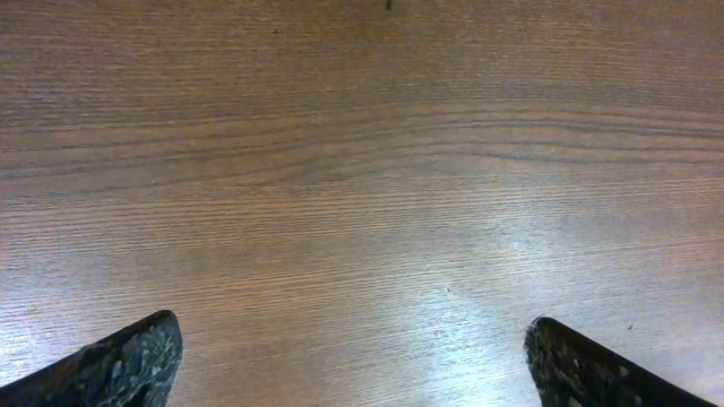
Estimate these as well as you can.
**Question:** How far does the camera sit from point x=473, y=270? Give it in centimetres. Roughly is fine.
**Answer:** 25 cm or so.

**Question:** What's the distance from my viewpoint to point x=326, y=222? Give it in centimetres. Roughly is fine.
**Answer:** Estimated at 21 cm.

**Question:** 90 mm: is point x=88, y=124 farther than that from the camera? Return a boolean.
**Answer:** true

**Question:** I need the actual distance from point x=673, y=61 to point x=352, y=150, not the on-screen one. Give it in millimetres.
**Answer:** Looks like 222 mm.

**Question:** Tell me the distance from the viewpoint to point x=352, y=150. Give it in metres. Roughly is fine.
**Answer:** It's about 0.20 m away.

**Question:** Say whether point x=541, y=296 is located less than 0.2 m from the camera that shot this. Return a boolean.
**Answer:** false

